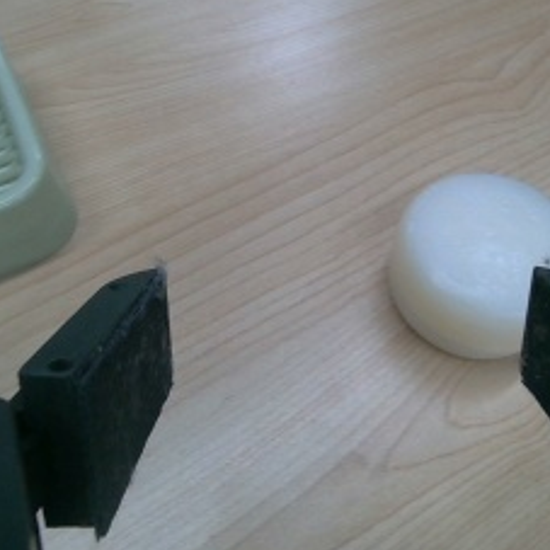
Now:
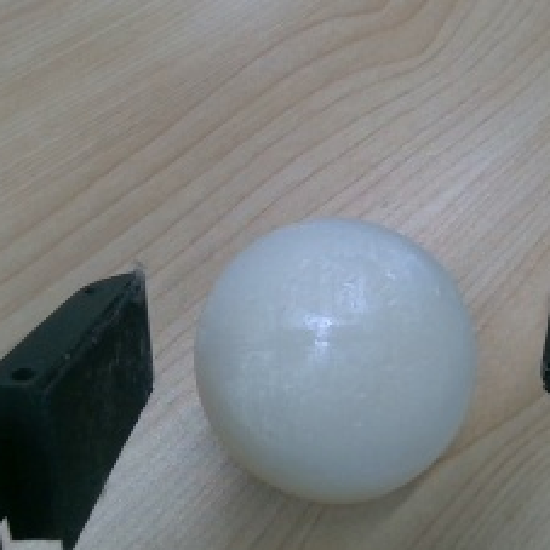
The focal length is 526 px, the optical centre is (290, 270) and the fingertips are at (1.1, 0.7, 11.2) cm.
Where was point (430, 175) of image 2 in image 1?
[529, 182]
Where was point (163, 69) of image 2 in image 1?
[342, 95]
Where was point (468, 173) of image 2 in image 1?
out of view
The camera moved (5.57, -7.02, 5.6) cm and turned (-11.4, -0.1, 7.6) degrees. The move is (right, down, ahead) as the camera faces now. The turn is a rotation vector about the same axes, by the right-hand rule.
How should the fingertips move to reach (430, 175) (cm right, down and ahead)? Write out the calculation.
Match in image 1: (529, 182)
Lens distortion: small
Without the rotation = (529, 182) rotated by (11.4, 0.1, -7.6) degrees = (523, 35)
Parallax in y = 35 − 175 = -140 px
Pixels from centre = 35 − 270 = -235 px
Depth = (focal length × move down − pixels from centre × move ahead) / parallax = (526 × (-7.02) − (-235) × 5.6) / (-140) = (-3692.52 − (-1316)) / (-140) = -2376.52 / (-140) = 17.0 cm
Right of the camera = (x − centre x) × depth / focal length = (430 − 290) × 17.0 / 526 = 4.5 cm
Down from the camera = (y − centre y) × depth / focal length = (175 − 270) × 17.0 / 526 = -3.1 cm
From the fingertips = (right, down, depth) − fingertips = (4.5, -3.1, 17.0) − (1.1, 0.7, 11.2) = (3.4, -3.8, 5.8) cm
Between the fingers? no
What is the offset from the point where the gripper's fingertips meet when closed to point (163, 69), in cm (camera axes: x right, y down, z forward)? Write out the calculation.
Match in image 1: (342, 95)
Lens distortion: small
Without the rotation = (342, 95) rotated by (11.4, 0.1, -7.6) degrees = (315, -37)
Parallax in x = 315 − 163 = 152 px
Pixels from centre = 315 − 290 = 25 px
Depth = (focal length × move right − pixels from centre × move ahead) / parallax = (526 × 5.57 − 25 × 5.6) / 152 = (2929.82 − 140) / 152 = 2789.82 / 152 = 18.4 cm
Right of the camera = (x − centre x) × depth / focal length = (163 − 290) × 18.4 / 526 = -4.4 cm
Down from the camera = (y − centre y) × depth / focal length = (69 − 270) × 18.4 / 526 = -7.0 cm
From the fingertips = (right, down, depth) − fingertips = (-4.4, -7.0, 18.4) − (1.1, 0.7, 11.2) = (-5.5, -7.7, 7.2) cm
Between the fingers? no
